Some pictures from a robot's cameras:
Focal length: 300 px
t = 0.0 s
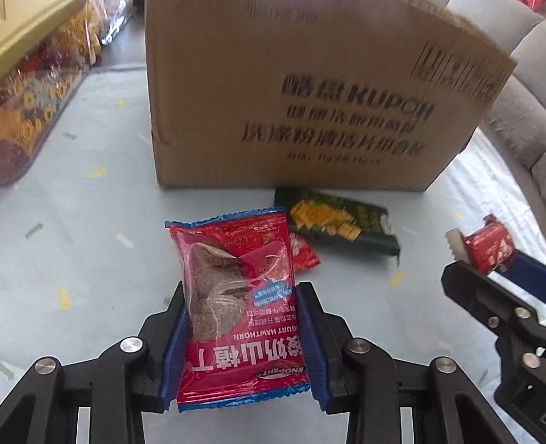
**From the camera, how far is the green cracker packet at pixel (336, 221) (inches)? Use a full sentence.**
From the lens, the green cracker packet at pixel (336, 221) is about 7.2 in away.

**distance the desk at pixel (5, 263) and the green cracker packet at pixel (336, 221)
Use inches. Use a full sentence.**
The desk at pixel (5, 263) and the green cracker packet at pixel (336, 221) sit about 8.5 in from each other.

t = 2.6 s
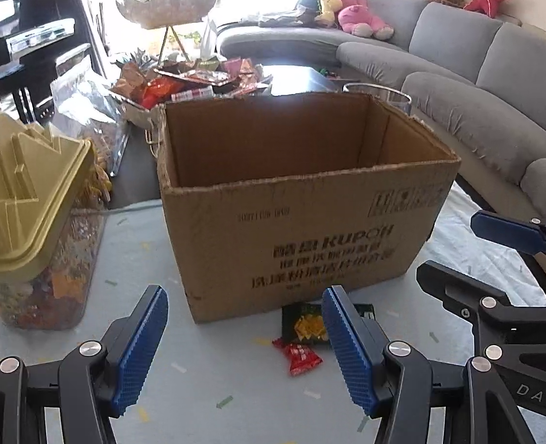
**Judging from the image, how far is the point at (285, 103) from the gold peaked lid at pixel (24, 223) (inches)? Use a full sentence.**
Measured in 3D, the distance from the point at (285, 103) to the gold peaked lid at pixel (24, 223) is 10.4 in.

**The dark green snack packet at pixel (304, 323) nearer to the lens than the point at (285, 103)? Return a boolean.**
true

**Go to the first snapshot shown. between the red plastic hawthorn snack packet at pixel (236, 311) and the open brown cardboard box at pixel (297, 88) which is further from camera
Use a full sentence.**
Of the red plastic hawthorn snack packet at pixel (236, 311) and the open brown cardboard box at pixel (297, 88), the one with the larger depth is the open brown cardboard box.

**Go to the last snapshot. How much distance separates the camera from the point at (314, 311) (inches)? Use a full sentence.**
Along the camera's viewing axis, the point at (314, 311) is 10.2 in out.

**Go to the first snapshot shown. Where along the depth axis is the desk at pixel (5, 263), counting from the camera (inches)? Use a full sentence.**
Along the camera's viewing axis, the desk at pixel (5, 263) is 5.2 in out.

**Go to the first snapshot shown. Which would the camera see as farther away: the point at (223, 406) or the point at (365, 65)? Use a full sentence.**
Out of the point at (223, 406) and the point at (365, 65), the one further from the camera is the point at (365, 65).

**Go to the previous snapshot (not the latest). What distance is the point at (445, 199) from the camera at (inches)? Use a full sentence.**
The camera is separated from the point at (445, 199) by 10.0 in.

